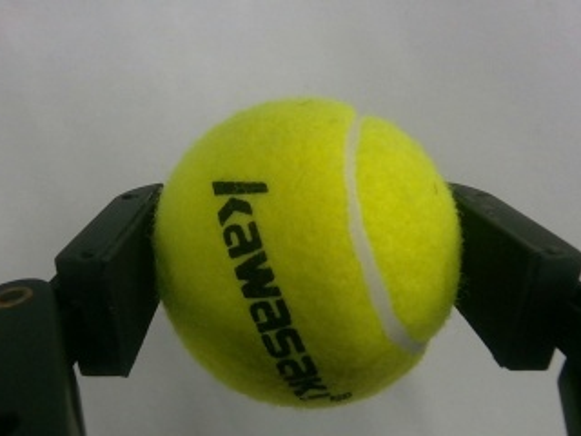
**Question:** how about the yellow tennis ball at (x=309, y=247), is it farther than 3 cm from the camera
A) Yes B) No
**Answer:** A

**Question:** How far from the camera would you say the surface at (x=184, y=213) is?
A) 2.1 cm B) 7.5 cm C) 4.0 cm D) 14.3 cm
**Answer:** B

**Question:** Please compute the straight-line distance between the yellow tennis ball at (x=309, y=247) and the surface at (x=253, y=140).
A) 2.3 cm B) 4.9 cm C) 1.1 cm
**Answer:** A

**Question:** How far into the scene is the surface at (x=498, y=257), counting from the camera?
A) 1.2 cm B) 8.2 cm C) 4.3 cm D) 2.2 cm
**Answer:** B

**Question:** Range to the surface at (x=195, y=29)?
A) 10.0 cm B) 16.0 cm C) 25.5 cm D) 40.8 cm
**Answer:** B

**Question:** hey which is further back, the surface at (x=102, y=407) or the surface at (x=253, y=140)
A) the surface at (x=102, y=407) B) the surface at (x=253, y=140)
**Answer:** A

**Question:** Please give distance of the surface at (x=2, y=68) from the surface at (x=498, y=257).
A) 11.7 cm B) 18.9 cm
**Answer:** B

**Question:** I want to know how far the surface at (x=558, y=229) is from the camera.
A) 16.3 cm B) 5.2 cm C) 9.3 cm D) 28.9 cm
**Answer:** A

